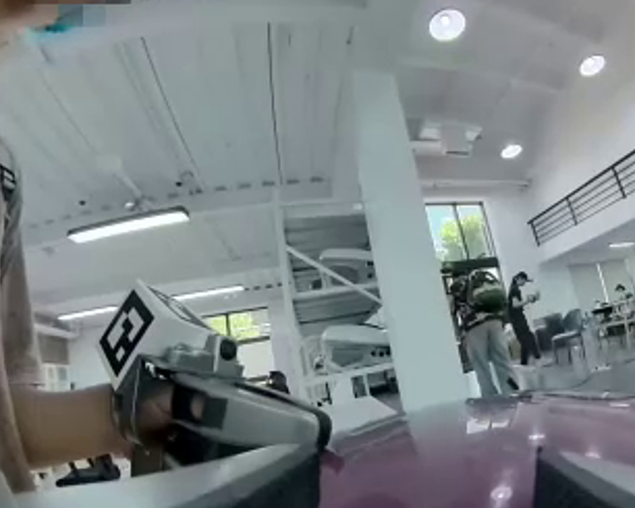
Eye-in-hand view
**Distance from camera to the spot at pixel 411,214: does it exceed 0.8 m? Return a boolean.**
true

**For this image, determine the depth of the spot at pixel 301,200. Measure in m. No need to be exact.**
about 3.3 m

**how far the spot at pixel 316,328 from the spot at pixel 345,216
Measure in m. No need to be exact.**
about 1.3 m

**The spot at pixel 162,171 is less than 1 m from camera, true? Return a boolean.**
false

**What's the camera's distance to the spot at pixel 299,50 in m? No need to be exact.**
about 1.9 m

